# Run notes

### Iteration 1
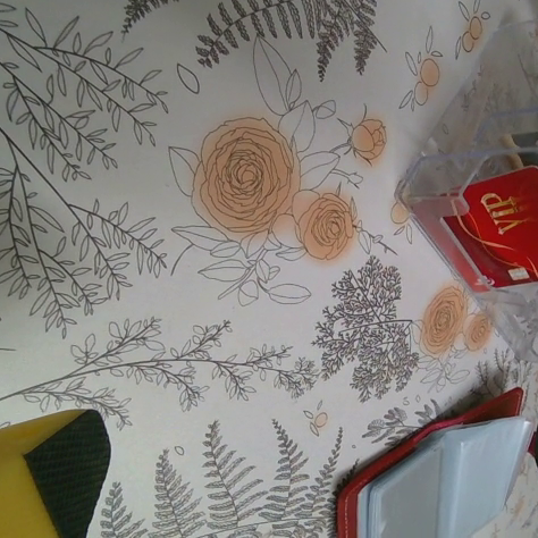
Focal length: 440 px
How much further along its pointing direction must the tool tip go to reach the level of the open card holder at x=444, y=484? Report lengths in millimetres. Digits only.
115
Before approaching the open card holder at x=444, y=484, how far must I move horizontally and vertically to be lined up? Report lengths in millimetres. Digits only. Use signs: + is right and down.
(+78, +165)

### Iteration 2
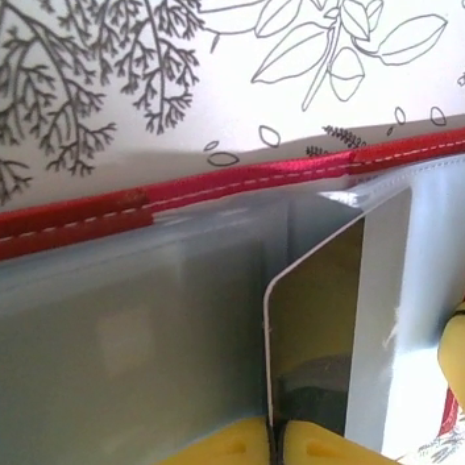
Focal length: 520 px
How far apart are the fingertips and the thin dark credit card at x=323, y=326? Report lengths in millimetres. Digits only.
24

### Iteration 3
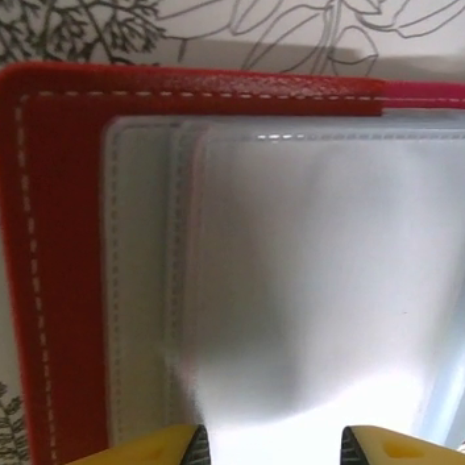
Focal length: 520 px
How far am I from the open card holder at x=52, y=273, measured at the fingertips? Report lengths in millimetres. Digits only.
50

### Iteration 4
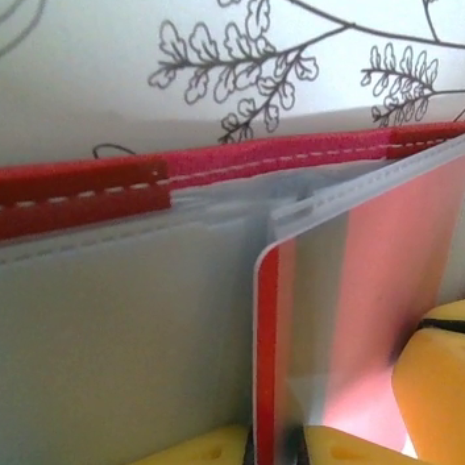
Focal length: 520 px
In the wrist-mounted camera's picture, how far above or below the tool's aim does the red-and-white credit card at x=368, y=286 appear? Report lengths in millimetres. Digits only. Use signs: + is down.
-29
